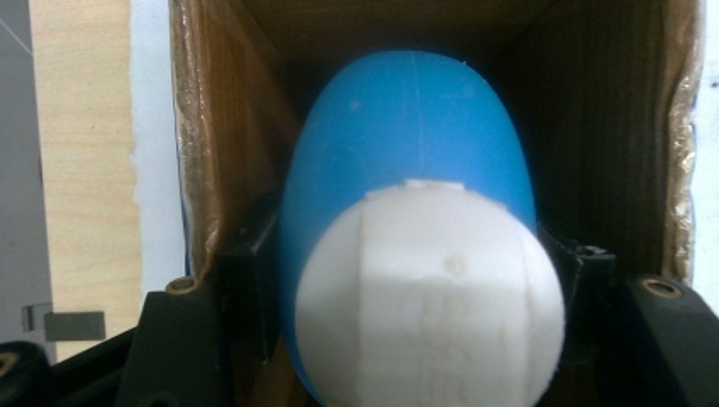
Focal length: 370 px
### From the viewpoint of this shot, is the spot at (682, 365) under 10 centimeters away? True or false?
true

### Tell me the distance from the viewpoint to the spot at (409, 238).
6.0 centimeters

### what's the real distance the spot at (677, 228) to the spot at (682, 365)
3.2 centimeters

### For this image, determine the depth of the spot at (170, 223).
24.8 centimeters

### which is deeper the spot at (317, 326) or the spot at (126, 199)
the spot at (126, 199)

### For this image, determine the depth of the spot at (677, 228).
7.1 centimeters

